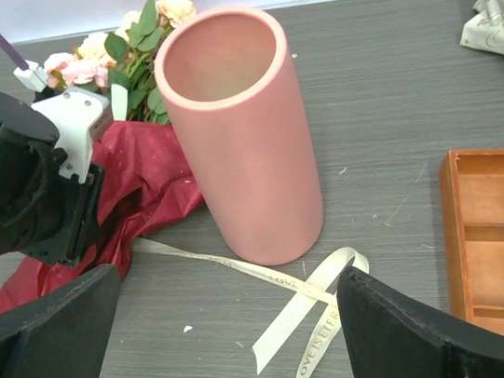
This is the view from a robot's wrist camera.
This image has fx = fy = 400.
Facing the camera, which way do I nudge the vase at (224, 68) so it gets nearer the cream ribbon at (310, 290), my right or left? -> Left.
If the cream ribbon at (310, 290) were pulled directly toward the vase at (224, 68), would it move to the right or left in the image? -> Left.
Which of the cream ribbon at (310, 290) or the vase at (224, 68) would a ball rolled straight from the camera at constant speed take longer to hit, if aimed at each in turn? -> The cream ribbon.
